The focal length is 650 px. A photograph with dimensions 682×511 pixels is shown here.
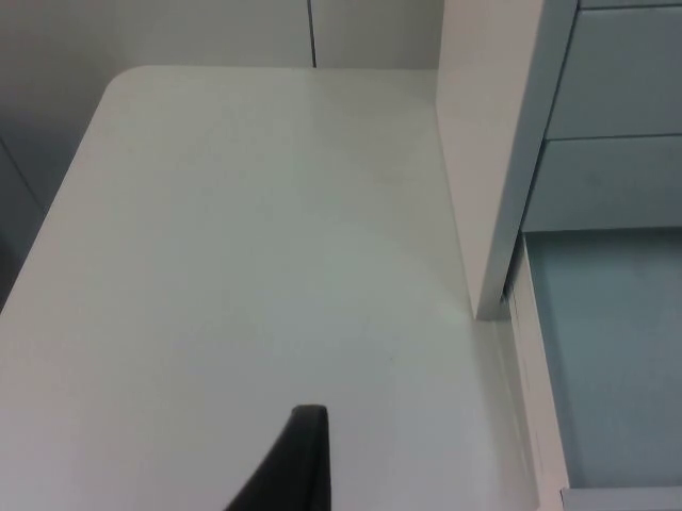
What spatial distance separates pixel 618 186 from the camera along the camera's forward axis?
376 mm

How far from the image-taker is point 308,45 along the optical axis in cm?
66.6

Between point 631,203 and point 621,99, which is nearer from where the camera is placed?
point 621,99

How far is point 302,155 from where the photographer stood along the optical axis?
602 millimetres

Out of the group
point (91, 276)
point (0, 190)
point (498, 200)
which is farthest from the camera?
point (0, 190)

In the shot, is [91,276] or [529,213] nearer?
[529,213]

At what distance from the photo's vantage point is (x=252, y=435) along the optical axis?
42.8 cm

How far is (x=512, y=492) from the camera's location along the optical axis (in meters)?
0.402

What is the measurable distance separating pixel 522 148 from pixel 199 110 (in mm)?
392

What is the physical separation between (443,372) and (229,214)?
0.228m

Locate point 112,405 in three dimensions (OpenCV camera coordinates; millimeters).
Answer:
(-157, 93, 445)

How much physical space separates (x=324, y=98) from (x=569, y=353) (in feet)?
1.158

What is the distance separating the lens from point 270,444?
425 mm

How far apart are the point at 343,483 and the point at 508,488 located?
101 millimetres

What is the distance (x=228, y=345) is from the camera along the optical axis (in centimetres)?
47.3

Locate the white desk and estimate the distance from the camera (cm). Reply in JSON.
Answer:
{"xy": [236, 267], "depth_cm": 51.9}

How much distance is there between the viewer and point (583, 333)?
0.461m

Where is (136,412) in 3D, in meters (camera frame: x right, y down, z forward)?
(-0.140, 0.098, 0.441)
